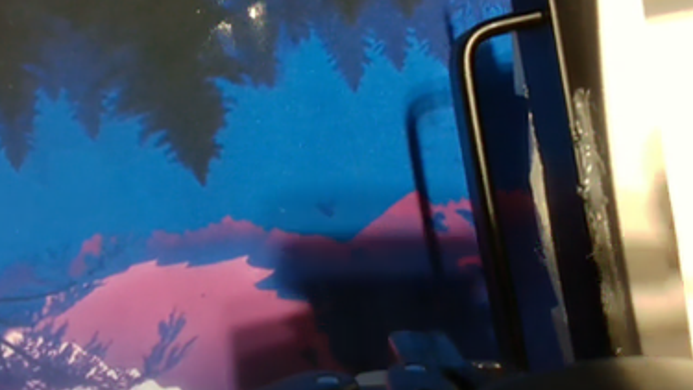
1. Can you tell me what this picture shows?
It shows a close-up of a glossy blue and pink landscape print with dark tree shapes, next to a bent dark metal bar and a bright area on the right.
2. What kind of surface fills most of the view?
A colourful printed landscape picture
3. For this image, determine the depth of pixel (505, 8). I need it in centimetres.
42.0 cm
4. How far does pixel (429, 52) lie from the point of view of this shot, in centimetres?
41.8 cm
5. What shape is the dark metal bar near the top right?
Long and thin with a rounded bend
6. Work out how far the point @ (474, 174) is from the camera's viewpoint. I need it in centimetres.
27.6 cm
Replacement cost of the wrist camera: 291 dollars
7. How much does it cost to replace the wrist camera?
Replacing the wrist camera costs 291 dollars.
